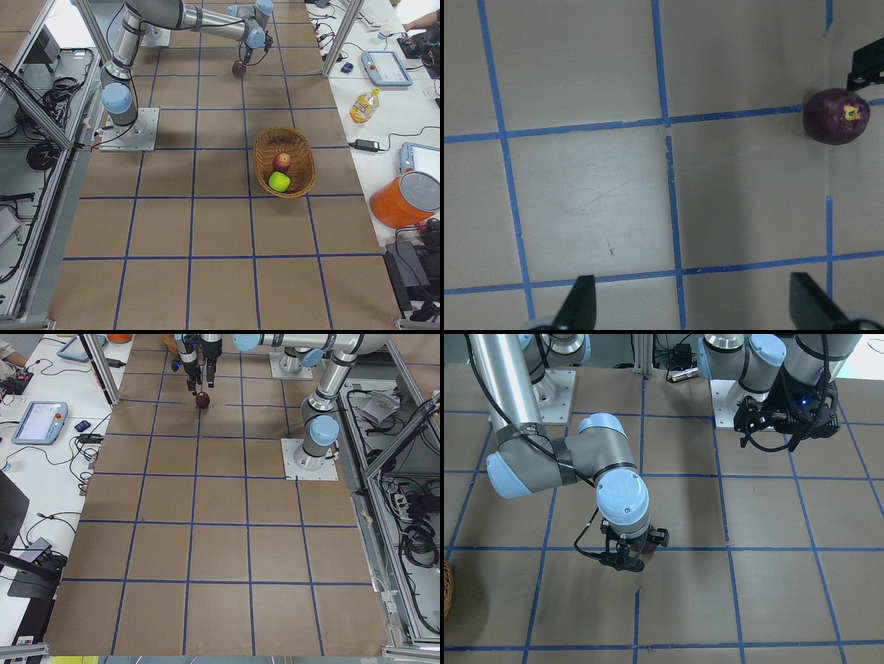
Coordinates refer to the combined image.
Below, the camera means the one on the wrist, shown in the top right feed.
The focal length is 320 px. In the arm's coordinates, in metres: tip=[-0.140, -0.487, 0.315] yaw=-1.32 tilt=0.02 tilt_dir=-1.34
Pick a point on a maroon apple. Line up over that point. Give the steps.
Maroon apple: pixel (836, 115)
Where the gripper would land: (670, 180)
Error right in the image ~ 0.206 m
Error up in the image ~ 0.090 m
Image right, in the arm's axes = (cos(yaw), sin(yaw)) = (cos(-1.32), sin(-1.32)) = (0.248, -0.969)
Image up, in the arm's axes = (-sin(yaw), cos(yaw)) = (0.969, 0.248)
Move = error right * image right + error up * image up = 0.206 * (0.248, -0.969) + 0.090 * (0.969, 0.248) = (0.138, -0.177) m
Goal = tip + move = (-0.140, -0.487) + (0.138, -0.177) = (-0.002, -0.664) m
Distance to move = sqrt(0.138**2 + (-0.177)**2) = 0.224 m
Lined up to begin with (within 0.02 m)? 0.224 >= 0.02, so no
